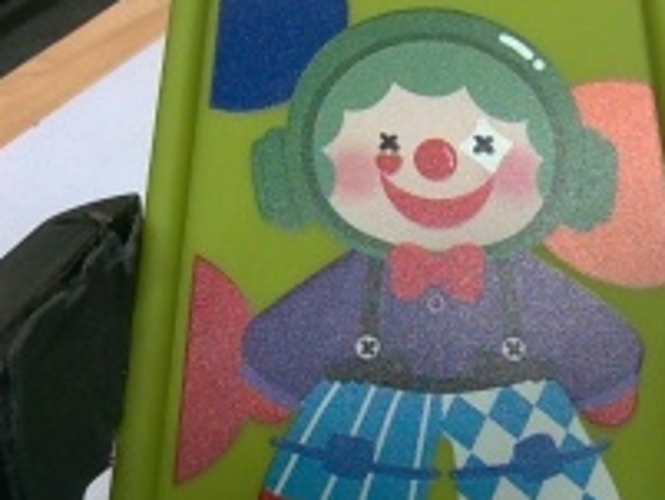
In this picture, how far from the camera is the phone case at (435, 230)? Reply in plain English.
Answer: Maybe 8.6 cm.
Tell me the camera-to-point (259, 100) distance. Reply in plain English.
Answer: Approximately 9.2 cm.
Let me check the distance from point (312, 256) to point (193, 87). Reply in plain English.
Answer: Close to 2.7 cm.
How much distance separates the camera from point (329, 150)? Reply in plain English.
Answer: I'd say 9.0 cm.
